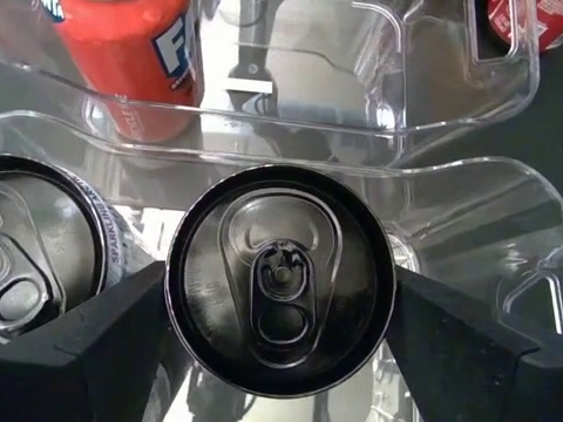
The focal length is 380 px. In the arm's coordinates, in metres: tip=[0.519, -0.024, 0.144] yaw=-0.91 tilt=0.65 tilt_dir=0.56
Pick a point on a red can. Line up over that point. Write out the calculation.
Red can: at (557, 24)
Going straight down, the gripper lands at: (278, 281)
Offset right in the picture ~ 0.227 m
Offset up in the picture ~ 0.199 m
Picture right, in the arm's axes = (cos(yaw), sin(yaw)) = (cos(-0.91), sin(-0.91)) = (0.614, -0.790)
Picture up, in the arm's axes = (-sin(yaw), cos(yaw)) = (0.790, 0.614)
Move = offset right * picture right + offset up * picture up = 0.227 * (0.614, -0.790) + 0.199 * (0.790, 0.614) = (0.297, -0.057) m
Goal = tip + move = (0.519, -0.024) + (0.297, -0.057) = (0.816, -0.081) m
Length of the move = sqrt(0.297**2 + (-0.057)**2) = 0.302 m
Already lined up (within 0.02 m)? 0.302 >= 0.02, so no
